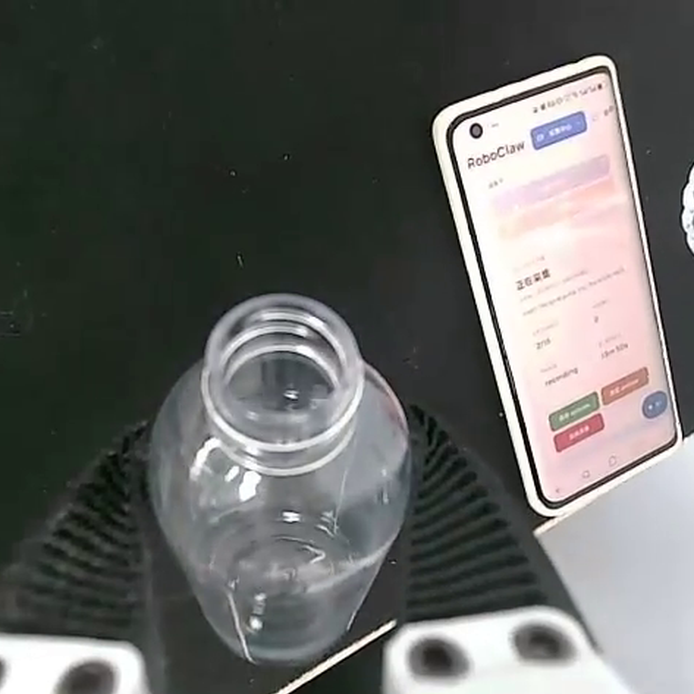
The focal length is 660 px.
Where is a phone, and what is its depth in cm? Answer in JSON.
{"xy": [559, 278], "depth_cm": 24.4}
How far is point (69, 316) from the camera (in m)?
0.200
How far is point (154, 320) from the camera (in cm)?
20.7
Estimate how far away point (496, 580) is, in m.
0.090
